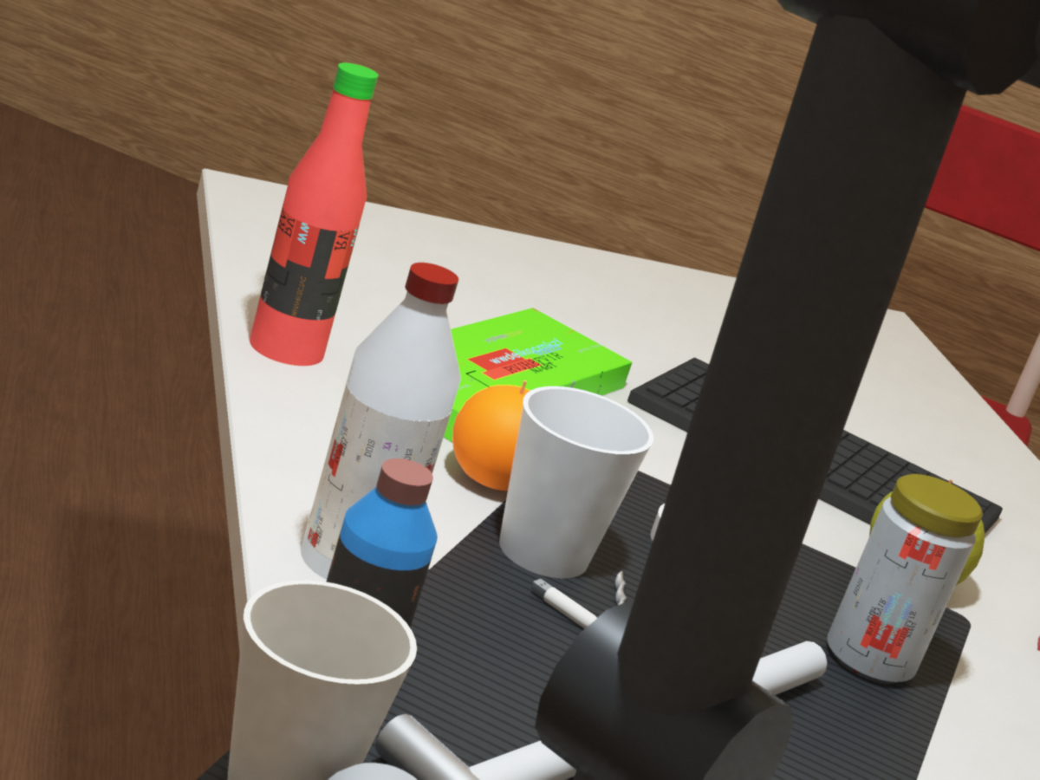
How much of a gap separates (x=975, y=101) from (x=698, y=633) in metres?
2.753

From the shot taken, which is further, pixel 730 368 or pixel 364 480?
pixel 364 480

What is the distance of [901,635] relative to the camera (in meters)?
1.172

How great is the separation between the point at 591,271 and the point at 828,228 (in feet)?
3.898

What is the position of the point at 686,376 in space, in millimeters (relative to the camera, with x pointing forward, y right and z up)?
(1545, 145, 12)

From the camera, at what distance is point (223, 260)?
152.6 cm

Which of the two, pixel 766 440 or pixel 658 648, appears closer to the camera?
pixel 766 440

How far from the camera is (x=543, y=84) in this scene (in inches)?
137.83

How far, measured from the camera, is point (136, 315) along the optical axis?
3148 mm

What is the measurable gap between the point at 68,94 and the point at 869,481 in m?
2.823

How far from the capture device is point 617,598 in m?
1.188

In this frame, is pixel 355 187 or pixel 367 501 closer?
pixel 367 501

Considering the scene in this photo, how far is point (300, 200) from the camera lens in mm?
1327

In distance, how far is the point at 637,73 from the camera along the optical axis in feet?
11.255

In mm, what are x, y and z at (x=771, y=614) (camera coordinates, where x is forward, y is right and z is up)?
(669, 94, -84)

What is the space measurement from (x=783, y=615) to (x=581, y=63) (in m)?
2.359

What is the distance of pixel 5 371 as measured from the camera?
111.23 inches

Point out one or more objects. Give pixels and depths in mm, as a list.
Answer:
- bottle [316, 230]: 1331 mm
- jar [904, 579]: 1157 mm
